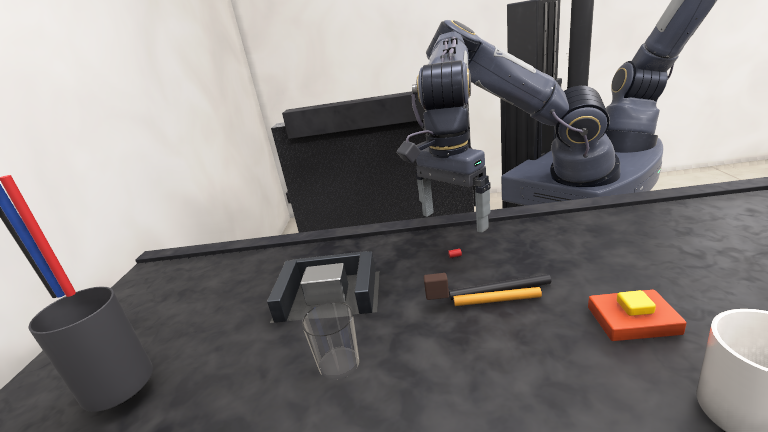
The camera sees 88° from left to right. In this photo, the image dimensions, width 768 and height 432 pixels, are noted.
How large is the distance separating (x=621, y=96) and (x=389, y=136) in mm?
682

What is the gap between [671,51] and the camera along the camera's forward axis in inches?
40.70

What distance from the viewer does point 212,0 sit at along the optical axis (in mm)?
2133

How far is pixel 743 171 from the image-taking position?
260.5 centimetres

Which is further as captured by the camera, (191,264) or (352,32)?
(352,32)

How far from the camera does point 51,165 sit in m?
1.059

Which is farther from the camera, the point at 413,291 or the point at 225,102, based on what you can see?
the point at 225,102

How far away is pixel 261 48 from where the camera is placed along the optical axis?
248.8 cm

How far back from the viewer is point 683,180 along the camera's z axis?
2613 mm

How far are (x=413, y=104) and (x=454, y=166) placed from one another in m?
0.117

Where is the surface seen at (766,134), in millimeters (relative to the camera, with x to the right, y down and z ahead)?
(2552, -544, 2647)

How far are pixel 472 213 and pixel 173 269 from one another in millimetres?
660

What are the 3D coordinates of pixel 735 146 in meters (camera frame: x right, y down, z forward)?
(2.380, -0.471, 2.686)

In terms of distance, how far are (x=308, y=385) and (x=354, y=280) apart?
23.2cm

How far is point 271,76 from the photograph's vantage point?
100.74 inches

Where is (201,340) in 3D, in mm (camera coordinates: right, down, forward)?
(-289, 197, 628)

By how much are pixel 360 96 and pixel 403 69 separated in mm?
324

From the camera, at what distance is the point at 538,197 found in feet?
3.440

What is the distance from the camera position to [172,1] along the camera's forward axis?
174.2 centimetres

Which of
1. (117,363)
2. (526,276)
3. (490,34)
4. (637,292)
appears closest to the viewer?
(117,363)

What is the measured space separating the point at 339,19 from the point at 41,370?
7.569 ft

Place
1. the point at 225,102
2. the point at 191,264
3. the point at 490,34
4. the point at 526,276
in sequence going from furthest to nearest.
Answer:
the point at 490,34 > the point at 225,102 > the point at 191,264 > the point at 526,276

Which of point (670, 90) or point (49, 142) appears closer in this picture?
point (49, 142)
